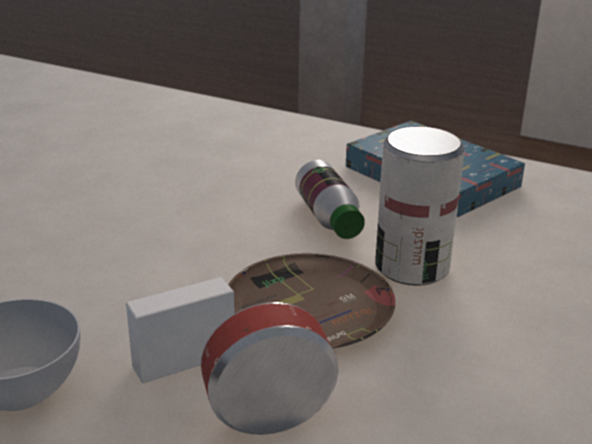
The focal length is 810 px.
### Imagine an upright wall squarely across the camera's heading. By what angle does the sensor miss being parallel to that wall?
28°.

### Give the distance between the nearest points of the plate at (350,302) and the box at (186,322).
1.2 cm.

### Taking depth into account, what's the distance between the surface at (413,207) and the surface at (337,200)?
11.2 cm.

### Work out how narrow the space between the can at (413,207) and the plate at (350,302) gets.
0.9 cm.

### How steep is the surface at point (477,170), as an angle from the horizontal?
0°.

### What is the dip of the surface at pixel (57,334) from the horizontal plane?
65°.

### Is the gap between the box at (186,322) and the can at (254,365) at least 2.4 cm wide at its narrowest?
Yes.

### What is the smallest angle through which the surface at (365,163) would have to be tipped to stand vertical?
0°.

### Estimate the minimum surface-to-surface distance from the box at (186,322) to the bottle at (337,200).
17.0 cm.

